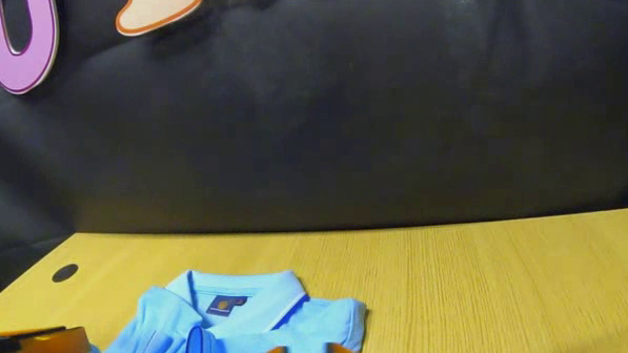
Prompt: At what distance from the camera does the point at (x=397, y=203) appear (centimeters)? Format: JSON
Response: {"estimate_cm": 39.2}

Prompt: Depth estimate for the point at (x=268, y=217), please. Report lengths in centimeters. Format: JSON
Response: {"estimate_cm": 43.7}

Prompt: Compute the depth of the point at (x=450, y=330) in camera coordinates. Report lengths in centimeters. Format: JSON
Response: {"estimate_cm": 23.4}

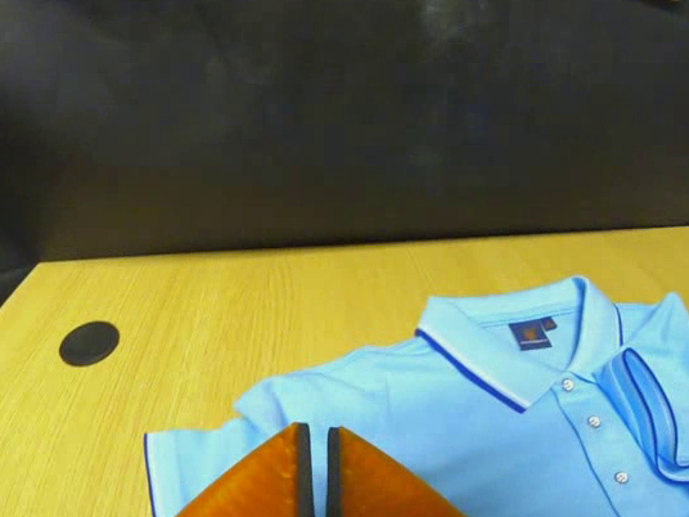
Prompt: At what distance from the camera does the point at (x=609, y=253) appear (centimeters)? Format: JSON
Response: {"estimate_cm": 38.4}

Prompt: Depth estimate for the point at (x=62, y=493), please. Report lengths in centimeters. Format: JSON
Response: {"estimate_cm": 15.7}

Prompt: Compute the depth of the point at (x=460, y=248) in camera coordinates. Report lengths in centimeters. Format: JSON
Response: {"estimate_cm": 38.8}

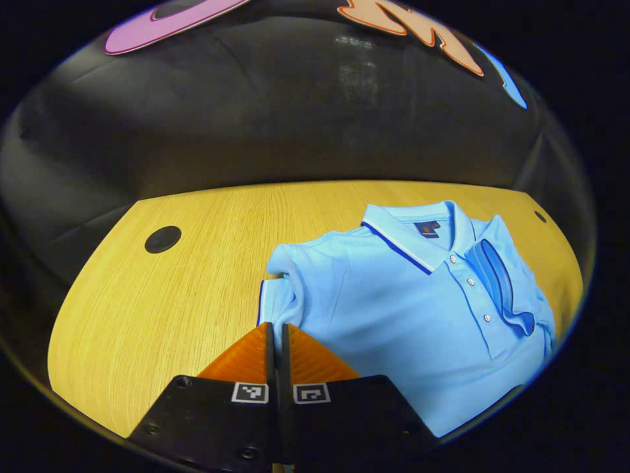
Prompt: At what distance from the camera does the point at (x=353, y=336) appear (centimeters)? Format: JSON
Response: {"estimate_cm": 14.1}

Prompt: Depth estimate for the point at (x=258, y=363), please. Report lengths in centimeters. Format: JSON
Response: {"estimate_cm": 8.4}

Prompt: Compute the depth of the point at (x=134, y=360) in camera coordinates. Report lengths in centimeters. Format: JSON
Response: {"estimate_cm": 9.4}

